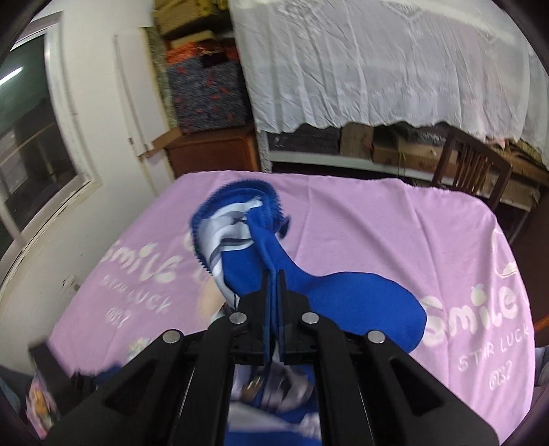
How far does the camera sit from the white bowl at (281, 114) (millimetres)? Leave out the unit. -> no white bowl in view
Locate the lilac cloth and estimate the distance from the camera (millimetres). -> (360, 220), 346 millimeters
